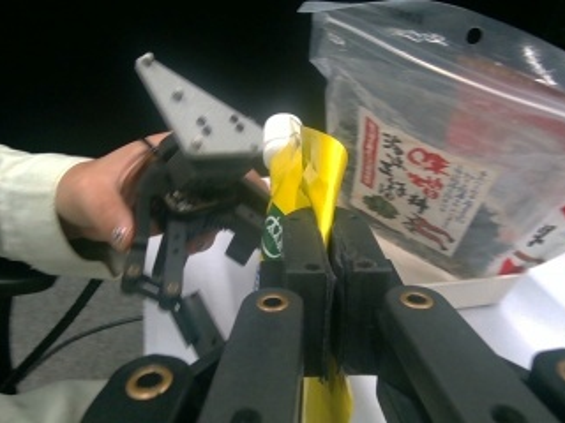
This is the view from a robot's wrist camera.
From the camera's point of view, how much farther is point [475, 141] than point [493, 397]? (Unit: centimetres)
18.0 cm
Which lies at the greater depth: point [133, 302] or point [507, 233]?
point [133, 302]
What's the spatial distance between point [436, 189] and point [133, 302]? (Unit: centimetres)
118.7 cm
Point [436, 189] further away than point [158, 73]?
yes
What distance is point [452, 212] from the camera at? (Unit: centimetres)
28.4 cm
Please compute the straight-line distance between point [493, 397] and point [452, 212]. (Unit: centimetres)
25.8 cm
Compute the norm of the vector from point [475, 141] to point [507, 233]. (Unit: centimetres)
8.5 cm
